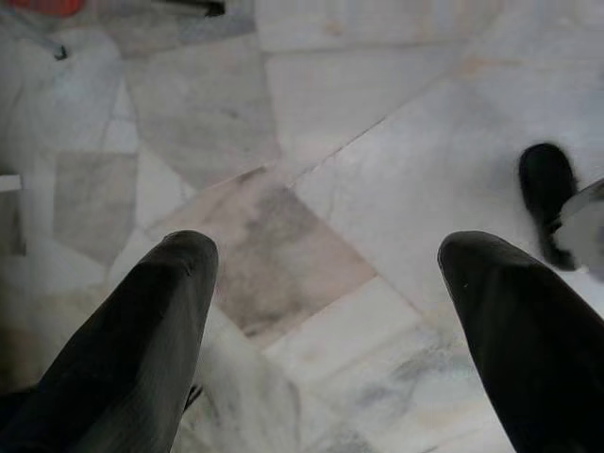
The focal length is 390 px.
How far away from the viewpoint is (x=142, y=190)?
2.725 feet

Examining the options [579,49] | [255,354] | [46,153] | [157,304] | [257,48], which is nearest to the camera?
[157,304]

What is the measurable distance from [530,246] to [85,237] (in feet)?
3.119

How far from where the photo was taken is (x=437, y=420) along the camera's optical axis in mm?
684

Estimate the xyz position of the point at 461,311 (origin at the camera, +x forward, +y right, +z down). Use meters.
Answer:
(0.093, 0.039, 0.022)

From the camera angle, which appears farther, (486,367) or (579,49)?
(579,49)

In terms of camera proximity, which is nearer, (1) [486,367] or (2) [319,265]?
(1) [486,367]

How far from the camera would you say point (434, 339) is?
65.9 cm

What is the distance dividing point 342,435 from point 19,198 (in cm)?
98.2

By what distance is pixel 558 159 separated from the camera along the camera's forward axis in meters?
0.539

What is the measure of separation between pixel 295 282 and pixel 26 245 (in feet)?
2.538

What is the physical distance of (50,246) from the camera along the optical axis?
0.966 metres

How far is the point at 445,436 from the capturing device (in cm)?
68.4

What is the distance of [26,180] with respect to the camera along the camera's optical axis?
956 mm

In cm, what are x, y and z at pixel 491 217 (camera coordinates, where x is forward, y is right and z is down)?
(59.7, 29.8, -1.1)

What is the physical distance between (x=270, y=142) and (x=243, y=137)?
0.056 m

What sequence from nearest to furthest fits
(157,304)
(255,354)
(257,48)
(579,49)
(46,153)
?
(157,304) → (579,49) → (257,48) → (255,354) → (46,153)

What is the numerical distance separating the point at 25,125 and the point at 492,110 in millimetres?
1041

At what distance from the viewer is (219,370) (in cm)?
84.0

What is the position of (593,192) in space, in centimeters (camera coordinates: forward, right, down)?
(35.7, 27.6, -3.0)

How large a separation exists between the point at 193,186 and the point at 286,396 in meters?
0.479

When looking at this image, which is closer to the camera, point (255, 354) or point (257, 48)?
point (257, 48)

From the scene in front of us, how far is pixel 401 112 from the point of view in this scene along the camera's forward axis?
613 mm
